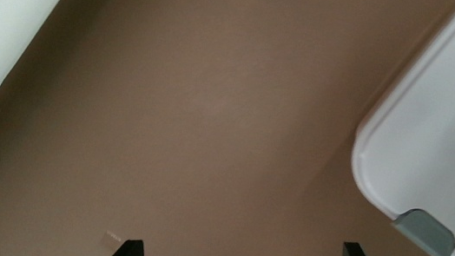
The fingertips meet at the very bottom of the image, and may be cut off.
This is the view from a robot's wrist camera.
Operator: For a straight-on approach to the lid, what lateral and vertical repositioning does the gripper need first?
[A] 192 millimeters to the left, then 14 millimeters up [B] 192 millimeters to the right, then 14 millimeters up
Robot: B
Operator: How far forward of the tool tip is the lid, along the tool axis?
[A] 245 millimeters [B] 173 millimeters
Robot: B
